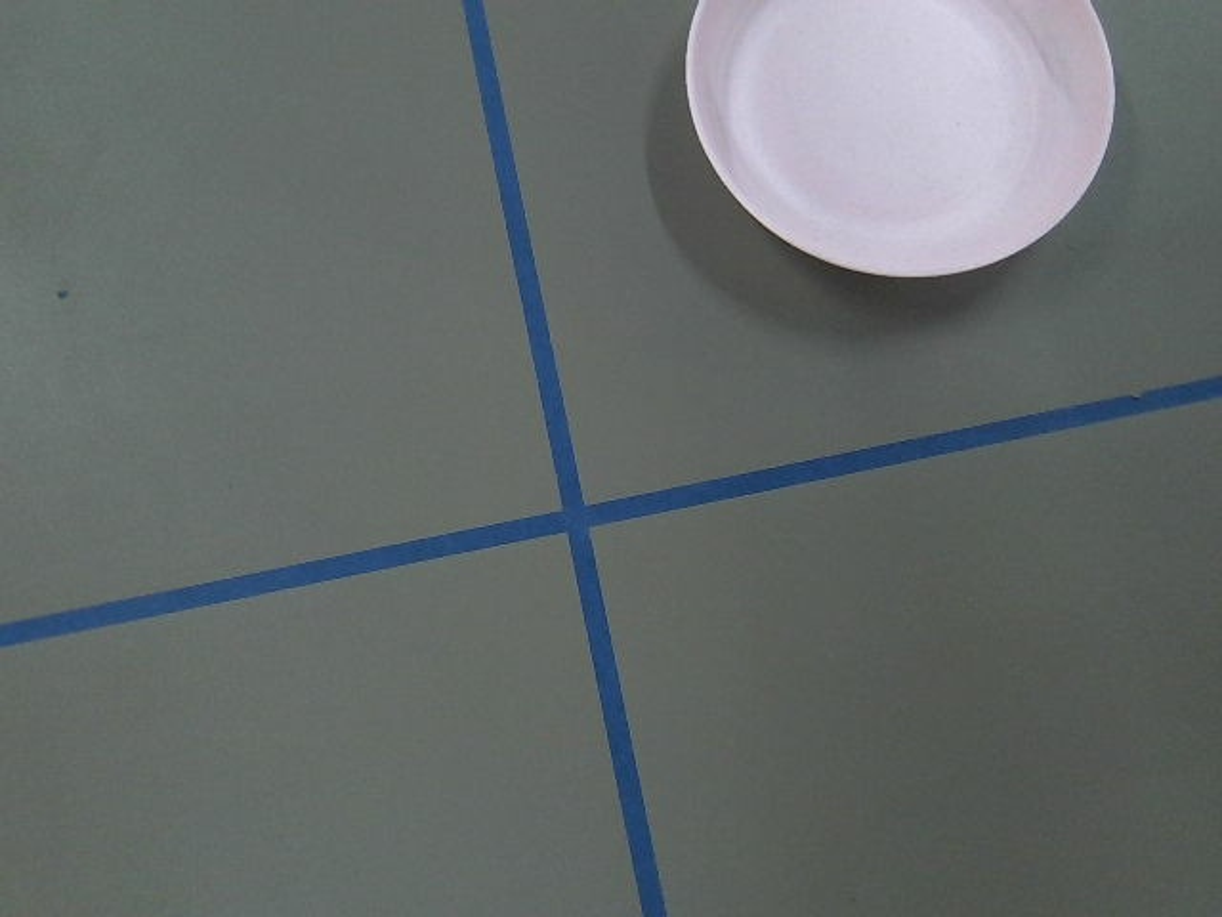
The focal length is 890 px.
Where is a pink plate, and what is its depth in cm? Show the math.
Location: (896, 125)
Opposite edges: (699, 139), (1108, 139)
Size in the image = 1108 - 699 = 409 px
Actual size ≈ 18.9 cm
Depth = focal length · actual size / size in the image = 890 · 18.9 / 409 = 41.1 cm
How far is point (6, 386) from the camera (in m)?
0.415
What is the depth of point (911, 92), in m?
0.433
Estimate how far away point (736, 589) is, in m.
0.403
